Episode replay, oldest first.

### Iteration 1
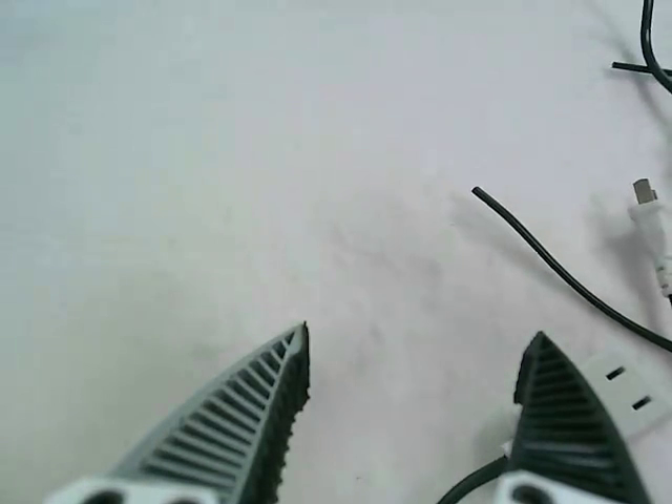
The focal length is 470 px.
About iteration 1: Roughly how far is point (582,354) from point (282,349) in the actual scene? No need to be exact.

14 cm.


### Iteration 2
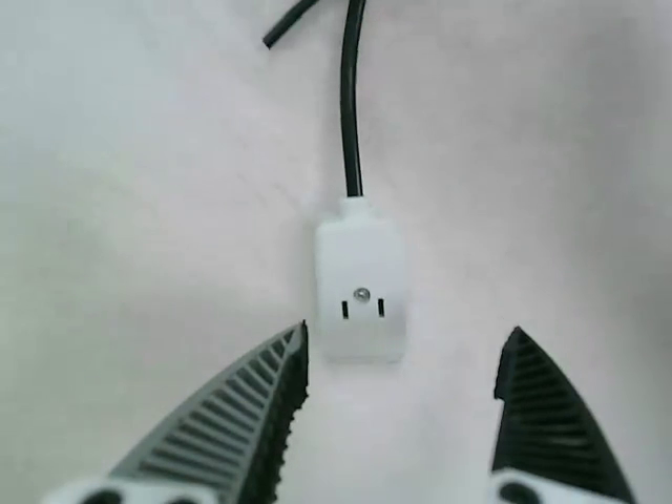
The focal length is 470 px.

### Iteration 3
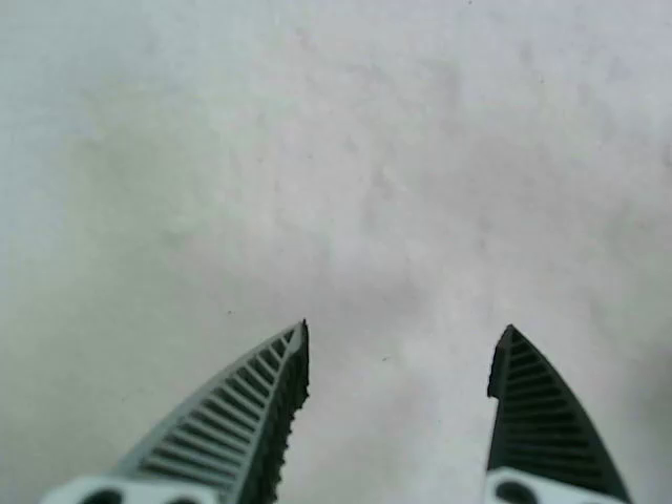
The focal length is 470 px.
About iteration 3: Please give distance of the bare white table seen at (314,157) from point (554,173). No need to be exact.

8 cm.

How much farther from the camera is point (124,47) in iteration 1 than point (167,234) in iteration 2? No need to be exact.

17 cm.

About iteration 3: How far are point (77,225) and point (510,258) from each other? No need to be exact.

16 cm.

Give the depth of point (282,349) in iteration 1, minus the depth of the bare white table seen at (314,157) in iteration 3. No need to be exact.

-5 cm.

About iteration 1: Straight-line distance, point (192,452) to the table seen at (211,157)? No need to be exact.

23 cm.

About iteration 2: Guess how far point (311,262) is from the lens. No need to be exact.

18 cm.

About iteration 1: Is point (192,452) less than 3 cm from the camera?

No.

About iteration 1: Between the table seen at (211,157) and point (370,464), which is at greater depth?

The table seen at (211,157).

